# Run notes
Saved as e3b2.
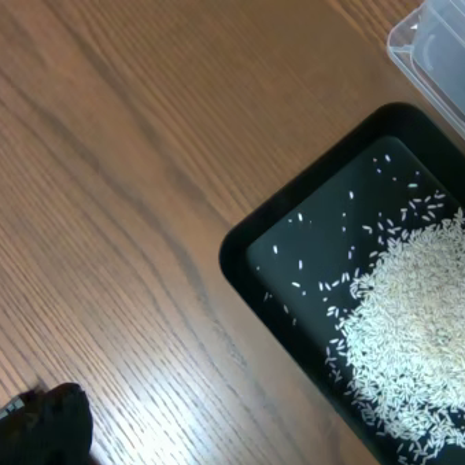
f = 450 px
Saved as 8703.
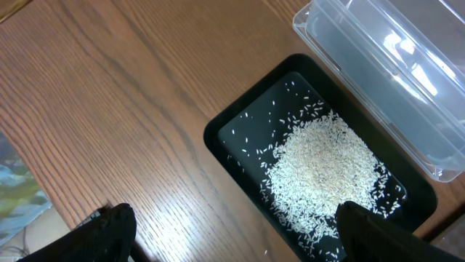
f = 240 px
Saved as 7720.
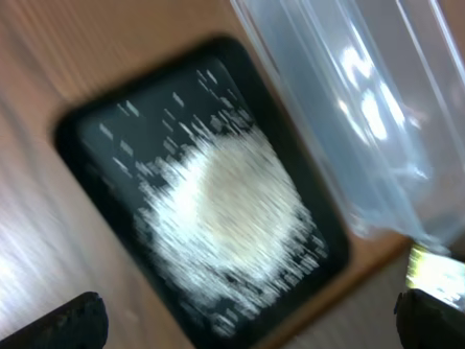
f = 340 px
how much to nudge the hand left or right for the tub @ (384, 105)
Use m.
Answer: Estimate: 0.162 meters right.
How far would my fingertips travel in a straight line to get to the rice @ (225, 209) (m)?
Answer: My estimate: 0.254 meters.
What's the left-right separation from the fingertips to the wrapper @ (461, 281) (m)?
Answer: My estimate is 0.258 meters right.
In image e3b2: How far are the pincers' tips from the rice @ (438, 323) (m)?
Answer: The gap is 0.273 meters.
